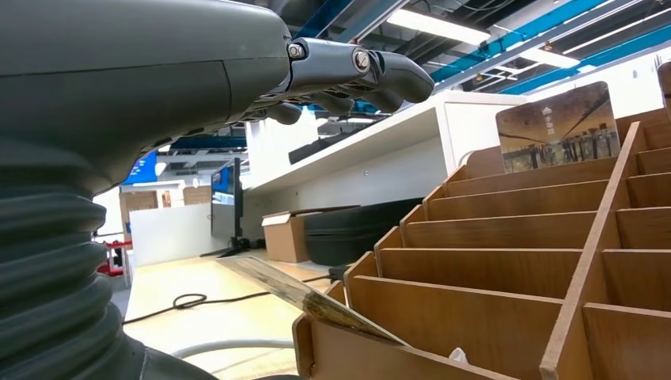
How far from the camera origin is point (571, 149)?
6.79 inches

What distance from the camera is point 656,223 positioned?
135 millimetres

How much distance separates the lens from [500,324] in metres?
0.135

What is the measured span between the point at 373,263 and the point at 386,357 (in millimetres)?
59

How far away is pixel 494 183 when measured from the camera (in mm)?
202

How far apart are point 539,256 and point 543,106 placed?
0.294 feet

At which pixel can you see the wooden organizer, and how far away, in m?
(515, 270), 0.139 m

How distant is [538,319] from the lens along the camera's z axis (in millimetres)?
133

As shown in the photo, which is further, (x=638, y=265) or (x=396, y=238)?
(x=396, y=238)

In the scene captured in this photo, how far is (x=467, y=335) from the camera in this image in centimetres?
13.7

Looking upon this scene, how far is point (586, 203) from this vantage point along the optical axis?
0.500 feet

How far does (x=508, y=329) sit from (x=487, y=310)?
0.011 m

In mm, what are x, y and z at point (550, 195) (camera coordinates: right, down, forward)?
(102, 1, 162)

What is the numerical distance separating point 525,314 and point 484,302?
1.7cm

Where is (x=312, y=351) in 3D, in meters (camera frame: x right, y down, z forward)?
(-0.012, 0.075, 0.160)

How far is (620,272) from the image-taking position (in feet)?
0.434
